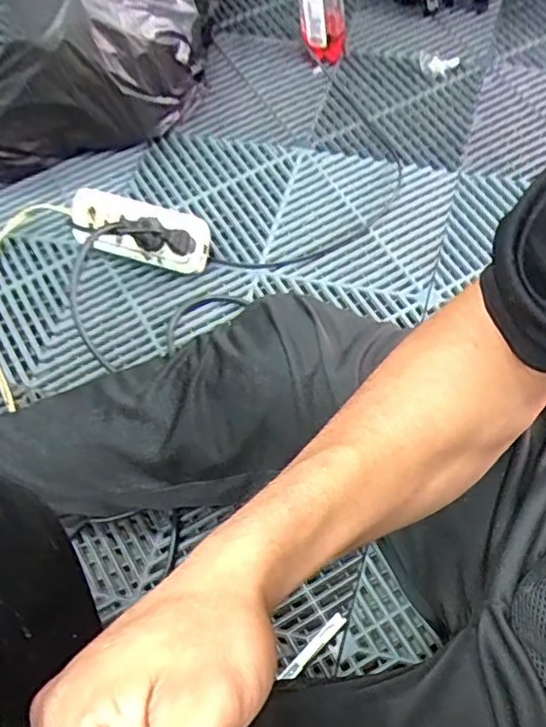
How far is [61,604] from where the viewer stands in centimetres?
46.0

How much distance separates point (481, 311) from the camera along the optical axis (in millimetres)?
335

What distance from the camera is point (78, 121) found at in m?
0.834

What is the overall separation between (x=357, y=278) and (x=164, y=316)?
0.712 feet

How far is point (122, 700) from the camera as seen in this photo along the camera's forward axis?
0.188 m

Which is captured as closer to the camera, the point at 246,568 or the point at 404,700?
the point at 246,568

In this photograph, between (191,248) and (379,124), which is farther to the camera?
(379,124)

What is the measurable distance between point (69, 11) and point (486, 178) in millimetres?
465

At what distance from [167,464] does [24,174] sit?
49.5cm

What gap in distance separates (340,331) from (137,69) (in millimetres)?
477

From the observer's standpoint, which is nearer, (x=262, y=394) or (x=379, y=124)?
(x=262, y=394)

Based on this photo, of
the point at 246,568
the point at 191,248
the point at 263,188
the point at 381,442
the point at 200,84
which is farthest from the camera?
the point at 200,84

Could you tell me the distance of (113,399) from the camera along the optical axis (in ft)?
1.782

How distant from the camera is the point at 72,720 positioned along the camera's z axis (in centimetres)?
18.4

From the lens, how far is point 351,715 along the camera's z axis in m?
0.294

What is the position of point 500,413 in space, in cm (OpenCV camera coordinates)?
(12.4, 2.8, 31.9)

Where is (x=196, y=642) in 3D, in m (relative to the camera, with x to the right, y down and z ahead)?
(-0.028, 0.099, 0.202)

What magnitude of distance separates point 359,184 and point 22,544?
1.872ft

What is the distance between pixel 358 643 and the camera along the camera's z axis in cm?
48.6

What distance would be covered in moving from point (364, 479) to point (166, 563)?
0.343 metres

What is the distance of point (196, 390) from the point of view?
1.691ft

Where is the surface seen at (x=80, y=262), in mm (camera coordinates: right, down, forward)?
(-206, -91, 790)

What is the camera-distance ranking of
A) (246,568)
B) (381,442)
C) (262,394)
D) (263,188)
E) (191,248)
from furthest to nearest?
(263,188)
(191,248)
(262,394)
(381,442)
(246,568)
